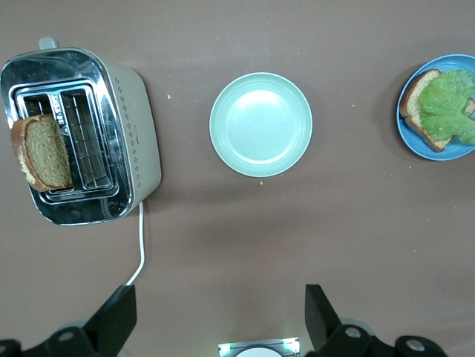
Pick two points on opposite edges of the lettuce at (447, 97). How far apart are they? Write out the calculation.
Actual size ≈ 12.3 cm
Edge pixels: (447, 71), (447, 138)
Size in pixels = 138 − 71 = 67 px
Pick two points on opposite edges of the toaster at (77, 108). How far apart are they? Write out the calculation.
Actual size ≈ 24.6 cm
Edge pixels: (63, 48), (103, 222)
Size in pixels = √((103 − 63)² + (222 − 48)²) = 179 px
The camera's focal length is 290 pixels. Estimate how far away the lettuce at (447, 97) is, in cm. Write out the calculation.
Distance = focal length × actual size / size in pixels = 290 × 12.3 / 67 = 53.2 cm
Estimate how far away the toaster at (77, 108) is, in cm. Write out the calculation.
Distance = focal length × actual size / size in pixels = 290 × 24.6 / 179 = 39.9 cm
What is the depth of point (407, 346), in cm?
9.4
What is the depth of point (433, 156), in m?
0.57
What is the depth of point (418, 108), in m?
0.54
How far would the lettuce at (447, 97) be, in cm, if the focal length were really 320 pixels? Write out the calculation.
Distance = focal length × actual size / size in pixels = 320 × 12.3 / 67 = 58.7 cm
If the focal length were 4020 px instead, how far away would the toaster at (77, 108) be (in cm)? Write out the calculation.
Distance = focal length × actual size / size in pixels = 4020 × 24.6 / 179 = 552.5 cm
